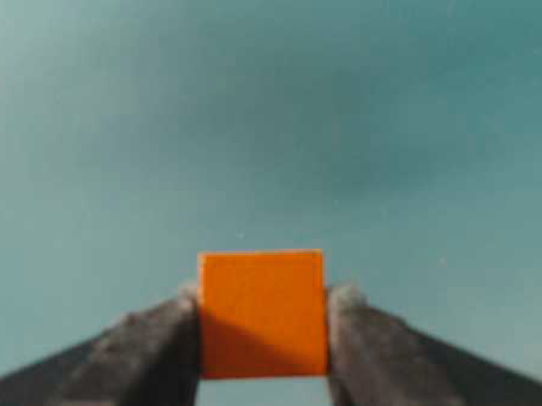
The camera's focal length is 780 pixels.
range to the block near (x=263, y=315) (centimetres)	15
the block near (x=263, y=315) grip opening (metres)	0.02
